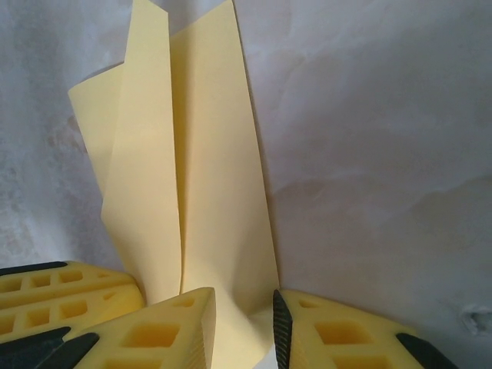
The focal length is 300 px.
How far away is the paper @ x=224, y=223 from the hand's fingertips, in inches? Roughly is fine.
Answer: ~1 in
